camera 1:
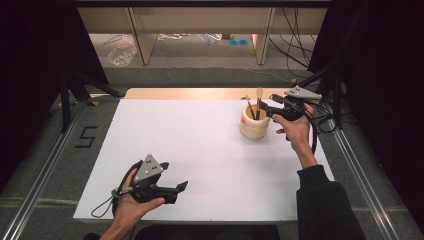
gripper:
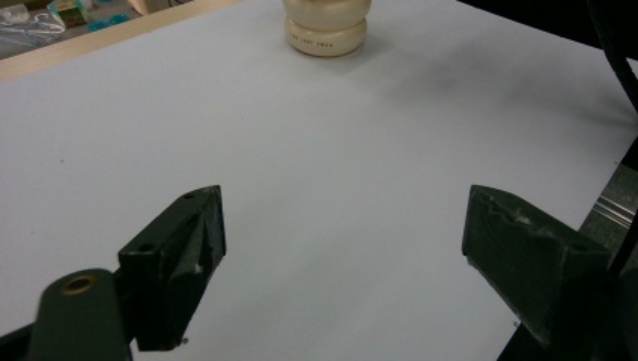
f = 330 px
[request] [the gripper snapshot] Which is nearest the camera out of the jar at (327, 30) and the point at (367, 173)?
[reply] The point at (367, 173)
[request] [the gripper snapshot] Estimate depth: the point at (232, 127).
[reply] About 31.2 cm
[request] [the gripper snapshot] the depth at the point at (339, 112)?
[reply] About 33.0 cm
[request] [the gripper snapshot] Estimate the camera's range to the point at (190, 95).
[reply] About 34.1 cm
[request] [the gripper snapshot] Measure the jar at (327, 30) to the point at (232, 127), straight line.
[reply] About 15.7 cm
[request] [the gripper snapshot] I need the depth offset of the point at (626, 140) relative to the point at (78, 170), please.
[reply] About 4.5 cm
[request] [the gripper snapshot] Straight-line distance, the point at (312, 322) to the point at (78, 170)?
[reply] About 23.1 cm
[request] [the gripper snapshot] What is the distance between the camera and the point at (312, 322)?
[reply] About 20.2 cm
